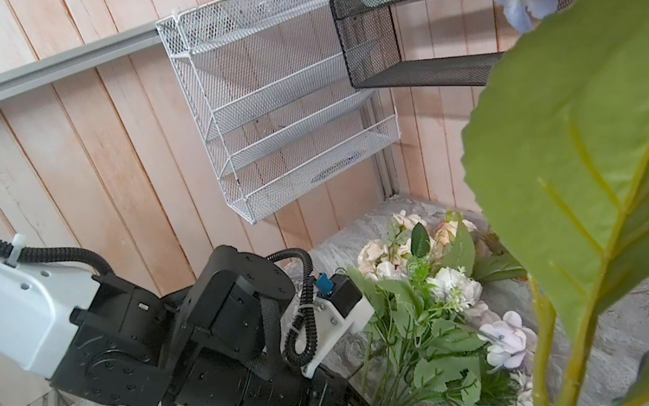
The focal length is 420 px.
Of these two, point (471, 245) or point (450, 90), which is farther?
point (450, 90)

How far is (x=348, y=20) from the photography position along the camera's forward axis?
65.0cm

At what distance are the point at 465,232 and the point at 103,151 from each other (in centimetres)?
54.8

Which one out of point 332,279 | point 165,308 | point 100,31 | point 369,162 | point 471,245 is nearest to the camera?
point 165,308

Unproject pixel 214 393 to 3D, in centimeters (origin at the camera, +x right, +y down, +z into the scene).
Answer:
(-8.7, 14.0, 31.9)

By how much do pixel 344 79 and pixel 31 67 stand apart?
18.36 inches

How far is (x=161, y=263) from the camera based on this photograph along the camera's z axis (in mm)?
722

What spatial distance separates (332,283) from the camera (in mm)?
398

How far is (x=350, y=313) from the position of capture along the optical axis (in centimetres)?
39.3

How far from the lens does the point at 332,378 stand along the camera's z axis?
35.4 centimetres

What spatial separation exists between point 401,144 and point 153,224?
0.50 m

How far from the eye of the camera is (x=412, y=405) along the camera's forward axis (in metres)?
0.44

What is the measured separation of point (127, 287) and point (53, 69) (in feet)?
1.30

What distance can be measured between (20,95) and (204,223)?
1.073 feet

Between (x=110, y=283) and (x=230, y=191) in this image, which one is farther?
(x=230, y=191)

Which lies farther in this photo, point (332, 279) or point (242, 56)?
point (242, 56)

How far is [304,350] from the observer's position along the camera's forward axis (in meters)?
0.37

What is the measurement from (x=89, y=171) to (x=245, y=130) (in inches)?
9.91

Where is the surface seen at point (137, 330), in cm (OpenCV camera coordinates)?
(-13.8, 8.7, 29.6)

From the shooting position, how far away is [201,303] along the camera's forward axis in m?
0.30

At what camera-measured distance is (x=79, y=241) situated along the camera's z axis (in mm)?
646

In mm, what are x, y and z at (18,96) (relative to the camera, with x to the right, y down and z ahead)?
(-433, -140, 568)

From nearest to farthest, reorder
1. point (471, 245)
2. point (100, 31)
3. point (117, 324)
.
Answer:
point (117, 324)
point (471, 245)
point (100, 31)
